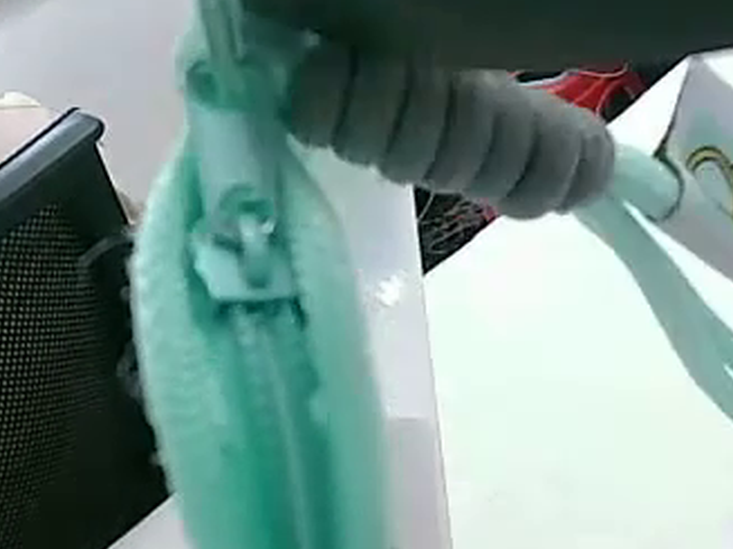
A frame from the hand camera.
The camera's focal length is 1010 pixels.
Query: What's the depth of the point at (395, 106) in this frame?
(a) 11.1 centimetres
(b) 7.9 centimetres
Result: (a)
Query: From the camera's point of view, how much farther is the point at (492, 247) than the point at (236, 90)?
(a) 11.7 centimetres
(b) 44.8 centimetres
(c) 18.3 centimetres
(d) 28.7 centimetres
Result: (b)
Query: What is the distance between the point at (541, 377) and the point at (77, 258), measured point to point?
(a) 37.6 centimetres
(b) 25.5 centimetres
Result: (b)
Query: Estimate the true distance between the point at (290, 155) and the point at (395, 106). (in cm)
Result: 1.6 centimetres
Query: Ranking the point at (541, 377) and the point at (36, 261) by distance from the camera, which comes out farther?
(a) the point at (541, 377)
(b) the point at (36, 261)
Result: (b)
Query: the point at (290, 155) vs the point at (77, 258), which is further away
(a) the point at (77, 258)
(b) the point at (290, 155)
Result: (a)
Query: Please determine how far apart the point at (236, 90) and the point at (36, 261) are.
(a) 20.9 centimetres
(b) 43.8 centimetres
Result: (b)
